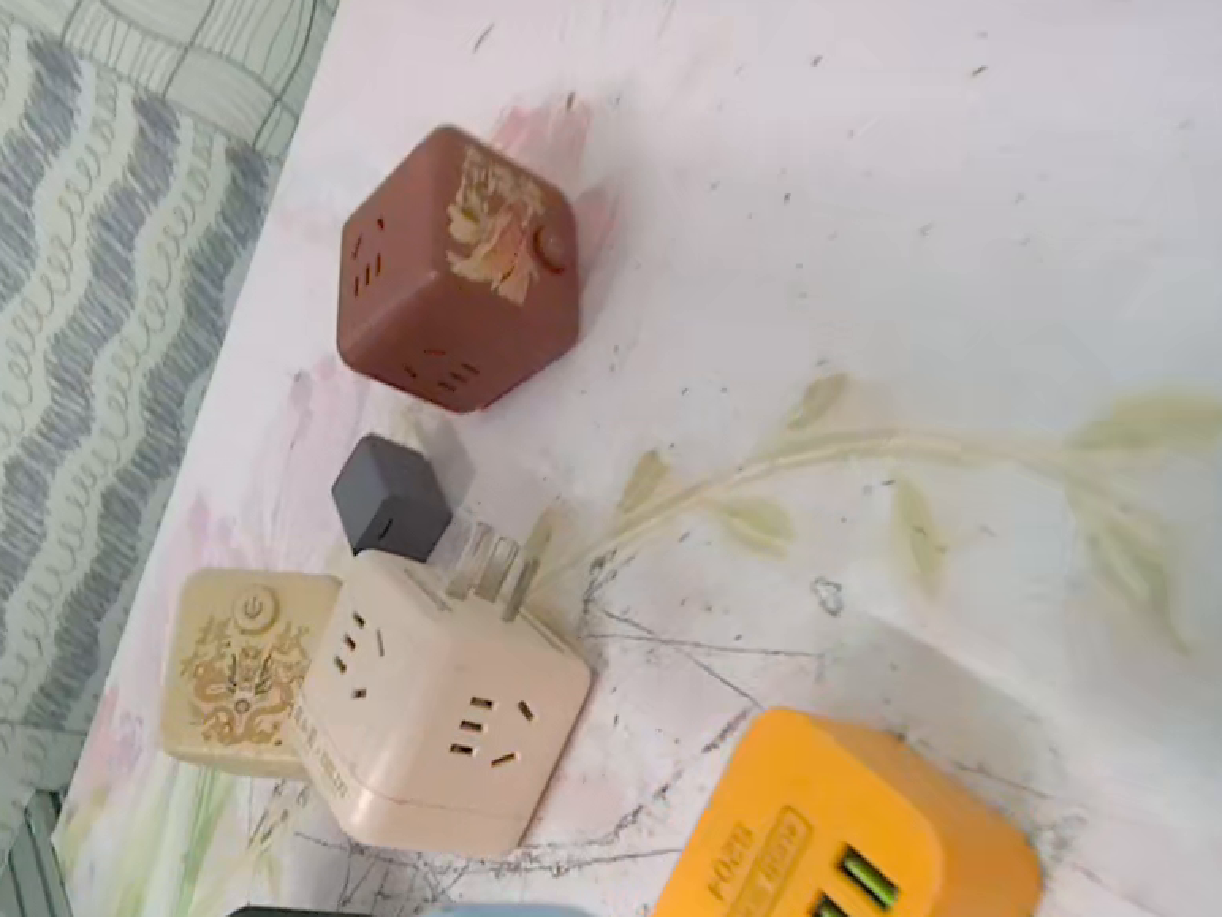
Reading the picture upward from its lower edge, which comes last, the red cube socket at (458,273) or the cream cube socket at (447,689)? Return JSON.
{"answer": "the red cube socket"}
With a gradient filter shading the upper part of the frame, which of the red cube socket at (458,273) or the cream cube socket at (447,689) receives heavier shading? Return JSON.
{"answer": "the red cube socket"}
